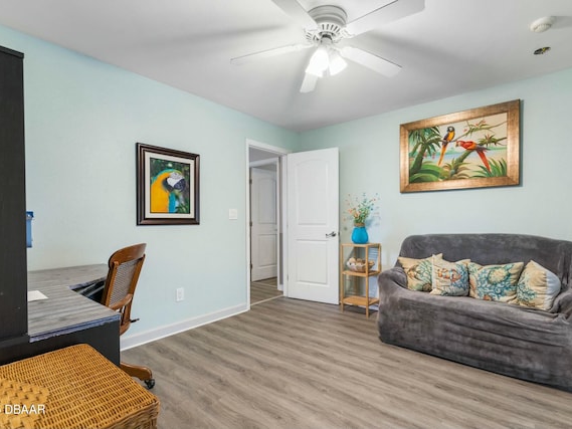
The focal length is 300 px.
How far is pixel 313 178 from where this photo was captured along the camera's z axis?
13.6ft

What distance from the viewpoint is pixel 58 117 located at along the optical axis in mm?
2240

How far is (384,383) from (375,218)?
213 cm

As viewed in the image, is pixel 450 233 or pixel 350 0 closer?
pixel 350 0

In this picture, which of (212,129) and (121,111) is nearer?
(121,111)

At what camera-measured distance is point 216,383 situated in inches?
80.9

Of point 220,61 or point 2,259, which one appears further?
point 220,61

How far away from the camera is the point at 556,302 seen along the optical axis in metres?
2.19

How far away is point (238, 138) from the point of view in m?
3.65

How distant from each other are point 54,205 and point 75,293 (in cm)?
113

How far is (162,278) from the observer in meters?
2.86

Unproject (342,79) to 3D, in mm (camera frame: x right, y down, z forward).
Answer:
(523, -1249, 2807)

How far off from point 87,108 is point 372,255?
332cm

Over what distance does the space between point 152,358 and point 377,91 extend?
319cm

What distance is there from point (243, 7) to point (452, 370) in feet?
9.36

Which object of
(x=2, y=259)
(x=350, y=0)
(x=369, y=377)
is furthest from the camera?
(x=369, y=377)

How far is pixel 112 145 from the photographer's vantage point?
2.54m

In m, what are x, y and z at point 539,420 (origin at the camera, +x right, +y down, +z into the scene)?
(1.40, 1.14, 1.67)

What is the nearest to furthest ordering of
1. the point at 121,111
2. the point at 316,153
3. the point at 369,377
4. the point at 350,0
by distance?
the point at 350,0 < the point at 369,377 < the point at 121,111 < the point at 316,153

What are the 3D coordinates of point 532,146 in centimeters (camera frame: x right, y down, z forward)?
(231, -64, 284)

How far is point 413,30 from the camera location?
80.5 inches

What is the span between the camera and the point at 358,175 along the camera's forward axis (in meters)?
3.98

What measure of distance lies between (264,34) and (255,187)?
359 centimetres
